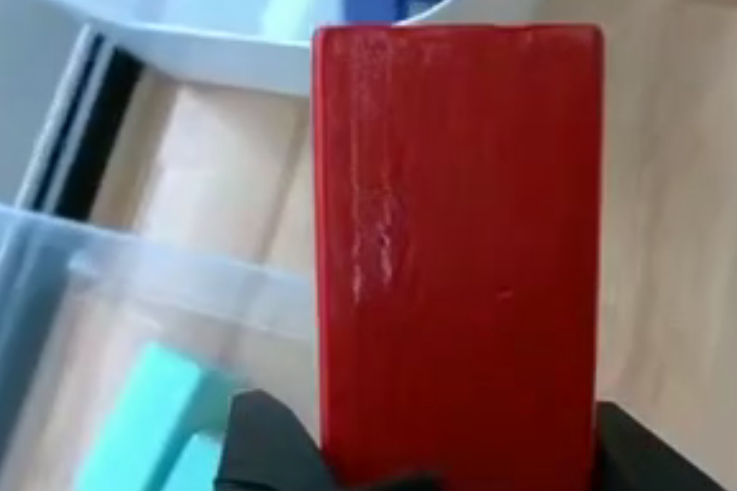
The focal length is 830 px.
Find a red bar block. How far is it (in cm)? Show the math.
Location: (454, 274)
Opposite edges: (315, 302), (594, 308)
Apparent span = √((594 − 315)² + (308 − 302)²) = 279 px
Real span ≈ 2.9 cm
Depth = focal length × real span / apparent span = 830 × 2.9 / 279 = 8.6 cm
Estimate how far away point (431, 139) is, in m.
0.084
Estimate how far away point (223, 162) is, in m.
0.355
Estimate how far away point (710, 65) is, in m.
0.305
